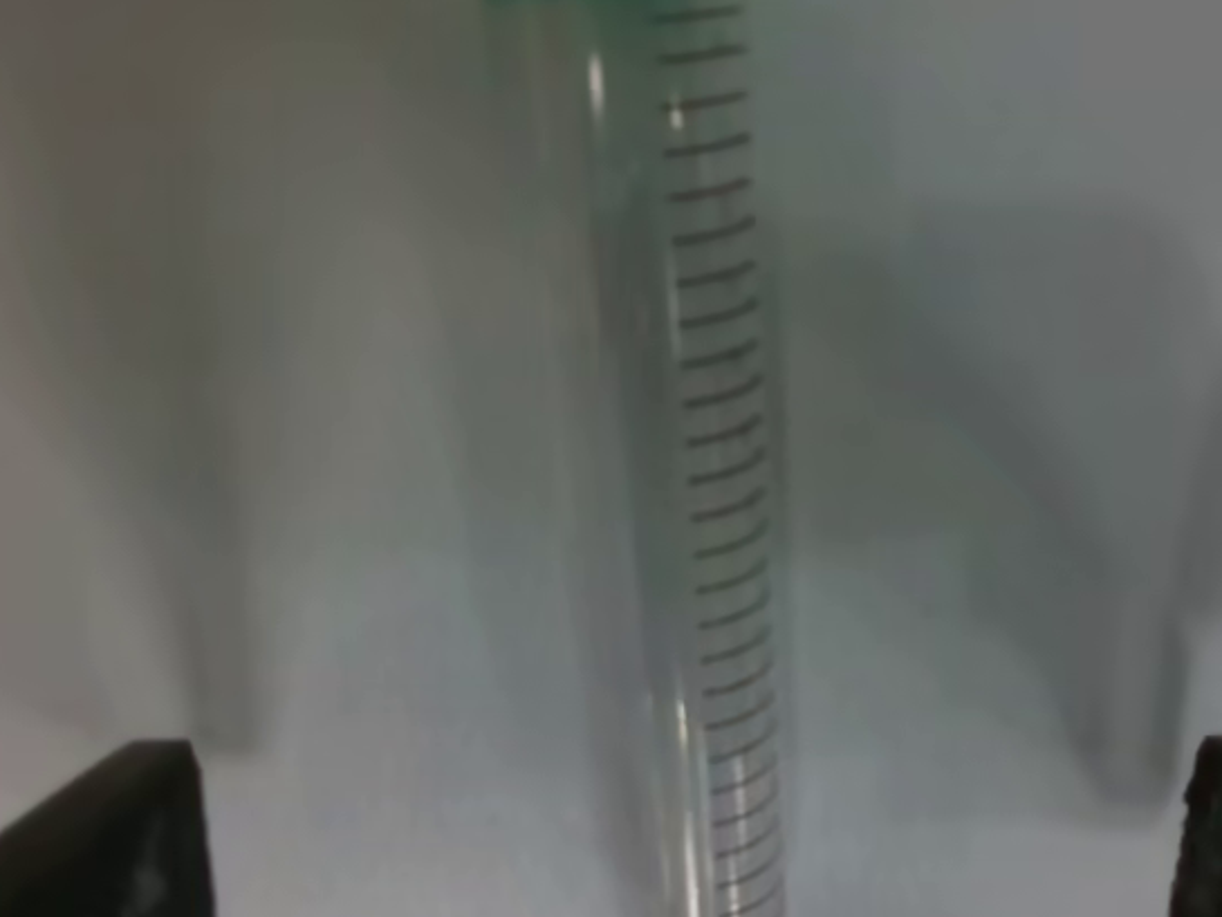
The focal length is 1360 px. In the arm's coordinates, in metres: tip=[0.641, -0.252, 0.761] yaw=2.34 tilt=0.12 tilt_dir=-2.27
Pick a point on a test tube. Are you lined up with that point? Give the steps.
Test tube: pixel (682, 462)
Spot straight below the gripper: (674, 742)
Gap right in the picture ~ 0.000 m
Gap up in the picture ~ 0.029 m
Picture right, in the arm's axes = (cos(yaw), sin(yaw)) = (cos(2.34), sin(2.34)) = (-0.696, 0.718)
Picture up, in the arm's axes = (-sin(yaw), cos(yaw)) = (-0.718, -0.696)
Move = gap right * picture right + gap up * picture up = 0.000 * (-0.696, 0.718) + 0.029 * (-0.718, -0.696) = (-0.021, -0.020) m
New position = tip + move = (0.641, -0.252) + (-0.021, -0.020) = (0.620, -0.272) m
Length of the move = sqrt((-0.021)**2 + (-0.020)**2) = 0.029 m
Lined up (within 0.02 m)? 0.029 >= 0.02, so no
